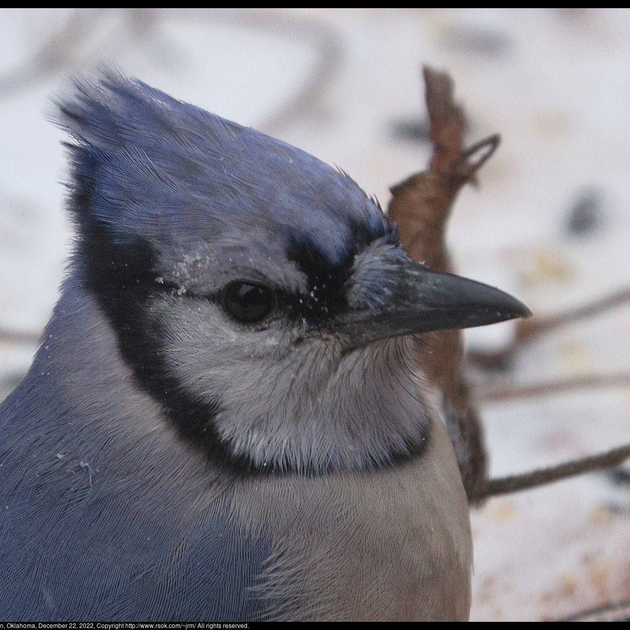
Of the bare twig at pixel (445, 347) and the point at (270, 378), the one sitting further away is the bare twig at pixel (445, 347).
The camera is separated from the point at (65, 467) by 16.9 cm.
The depth of the blue jay is 16.6 cm.
The point at (232, 287) lies at roughly 16.2 cm from the camera.
From the point at (65, 467) to the bare twig at pixel (445, 347) it is 6.5 cm.
The camera depth at the point at (523, 511) is 25.1 cm.
